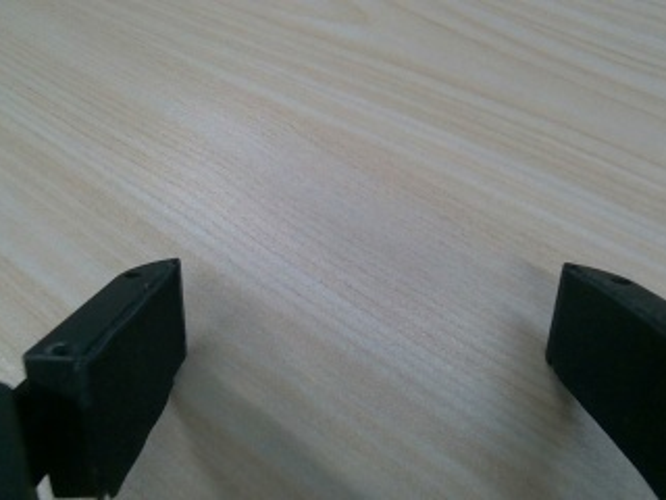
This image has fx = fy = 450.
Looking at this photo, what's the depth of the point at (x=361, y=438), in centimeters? approximately 9.7 centimeters
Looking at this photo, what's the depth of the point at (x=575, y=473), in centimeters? approximately 9.4 centimeters
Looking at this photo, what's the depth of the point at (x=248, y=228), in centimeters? approximately 12.0 centimeters
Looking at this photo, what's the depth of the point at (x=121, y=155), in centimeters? approximately 13.0 centimeters
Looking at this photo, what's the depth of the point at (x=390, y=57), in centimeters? approximately 15.2 centimeters
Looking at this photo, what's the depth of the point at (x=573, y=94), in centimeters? approximately 14.5 centimeters
